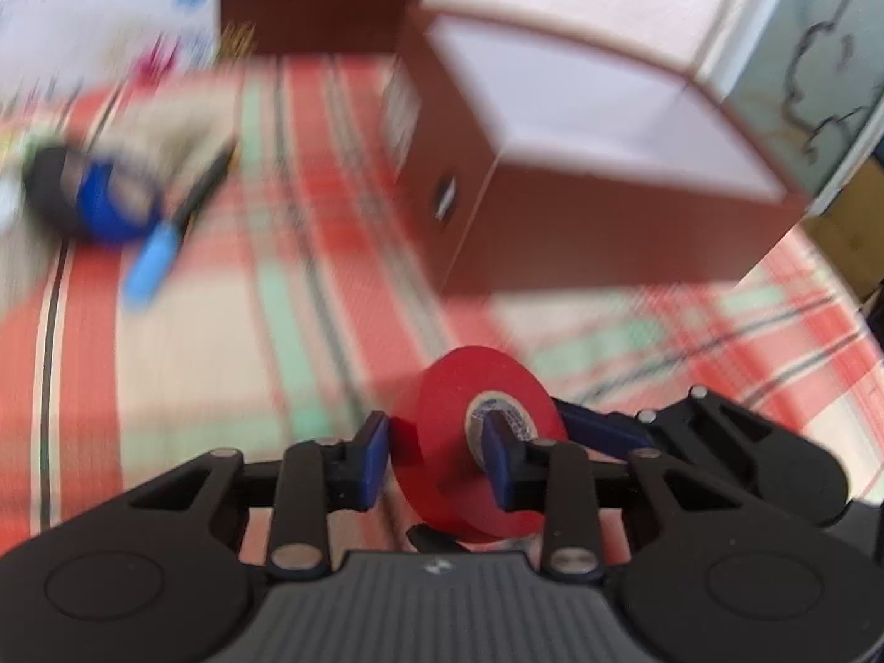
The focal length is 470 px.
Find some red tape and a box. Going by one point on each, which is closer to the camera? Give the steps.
Red tape: pixel (438, 421), depth ≈ 14.7 cm
Box: pixel (557, 159), depth ≈ 18.0 cm
Depths: 14.7 < 18.0
Closer: red tape
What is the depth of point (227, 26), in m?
0.351
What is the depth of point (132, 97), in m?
0.312
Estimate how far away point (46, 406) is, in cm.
16.2
